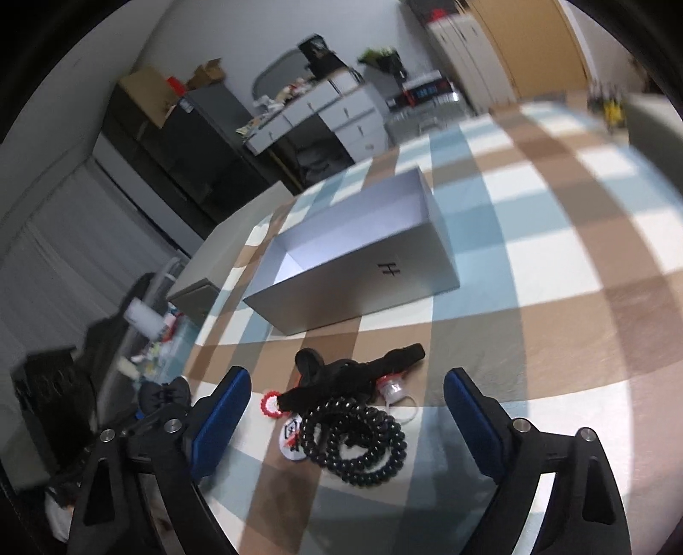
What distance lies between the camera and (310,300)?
221mm

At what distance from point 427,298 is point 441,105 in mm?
1310

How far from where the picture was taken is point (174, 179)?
200.5cm

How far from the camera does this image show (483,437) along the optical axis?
0.07 metres

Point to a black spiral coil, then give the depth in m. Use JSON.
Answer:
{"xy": [358, 444], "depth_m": 0.147}

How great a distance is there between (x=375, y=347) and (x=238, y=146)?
2.10 m

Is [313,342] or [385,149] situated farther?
[385,149]

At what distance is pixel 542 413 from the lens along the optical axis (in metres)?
0.10

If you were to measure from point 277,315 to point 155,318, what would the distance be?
121.4 centimetres

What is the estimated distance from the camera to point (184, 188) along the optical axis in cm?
209.7

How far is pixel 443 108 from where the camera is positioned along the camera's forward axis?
100.9 cm

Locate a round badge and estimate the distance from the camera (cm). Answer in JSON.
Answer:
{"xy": [292, 435], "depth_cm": 17.8}

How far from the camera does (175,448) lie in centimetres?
5.8

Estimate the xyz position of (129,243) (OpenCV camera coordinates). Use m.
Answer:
(-2.740, -0.661, 2.374)

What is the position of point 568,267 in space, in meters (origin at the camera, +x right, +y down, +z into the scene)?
(0.154, -0.021, 0.137)

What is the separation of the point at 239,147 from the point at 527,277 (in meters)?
2.14

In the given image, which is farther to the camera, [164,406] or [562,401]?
[164,406]

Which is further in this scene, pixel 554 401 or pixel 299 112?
pixel 299 112

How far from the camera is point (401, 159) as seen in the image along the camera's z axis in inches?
16.17
